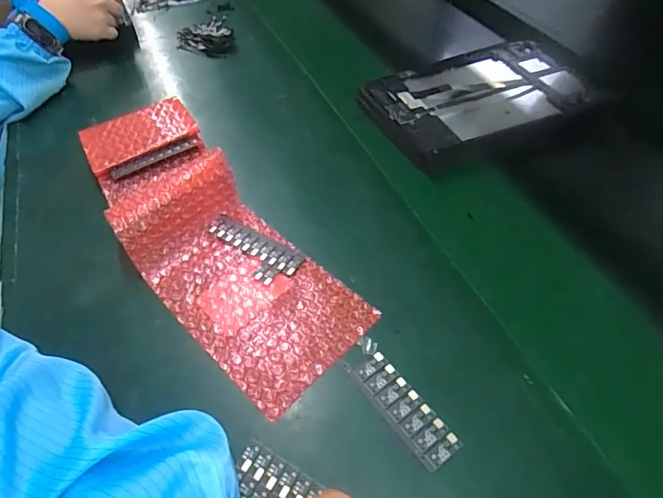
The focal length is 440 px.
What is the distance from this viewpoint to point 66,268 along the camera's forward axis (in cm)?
40.3

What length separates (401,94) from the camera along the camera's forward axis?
0.52m

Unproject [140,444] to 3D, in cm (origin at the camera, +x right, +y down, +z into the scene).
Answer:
(-11.0, 11.2, 24.6)

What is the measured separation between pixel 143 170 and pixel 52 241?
11.5 cm

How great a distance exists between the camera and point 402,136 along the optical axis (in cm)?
48.3

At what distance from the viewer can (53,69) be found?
0.55 m

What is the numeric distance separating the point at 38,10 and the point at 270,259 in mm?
470

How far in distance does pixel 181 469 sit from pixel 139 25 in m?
0.71

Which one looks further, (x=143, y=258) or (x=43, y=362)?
(x=143, y=258)

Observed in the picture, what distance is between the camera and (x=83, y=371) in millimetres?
284

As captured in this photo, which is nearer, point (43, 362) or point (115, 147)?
point (43, 362)

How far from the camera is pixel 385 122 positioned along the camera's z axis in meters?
0.50

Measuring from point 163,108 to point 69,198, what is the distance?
151 mm

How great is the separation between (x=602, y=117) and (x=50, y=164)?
0.60 meters

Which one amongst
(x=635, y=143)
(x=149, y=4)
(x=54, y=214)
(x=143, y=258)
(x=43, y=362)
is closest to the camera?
(x=43, y=362)

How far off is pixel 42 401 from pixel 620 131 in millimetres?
573

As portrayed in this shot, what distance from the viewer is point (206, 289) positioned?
0.37 meters

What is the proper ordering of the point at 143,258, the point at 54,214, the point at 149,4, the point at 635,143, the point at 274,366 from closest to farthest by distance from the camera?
the point at 274,366
the point at 143,258
the point at 54,214
the point at 635,143
the point at 149,4

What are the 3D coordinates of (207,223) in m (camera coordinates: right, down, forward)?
(-0.119, -0.024, 0.414)

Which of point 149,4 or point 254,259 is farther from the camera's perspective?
point 149,4

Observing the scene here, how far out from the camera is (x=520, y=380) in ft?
1.08

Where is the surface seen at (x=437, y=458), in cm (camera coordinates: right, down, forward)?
(6.8, 13.6, 29.6)

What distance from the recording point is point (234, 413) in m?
0.31
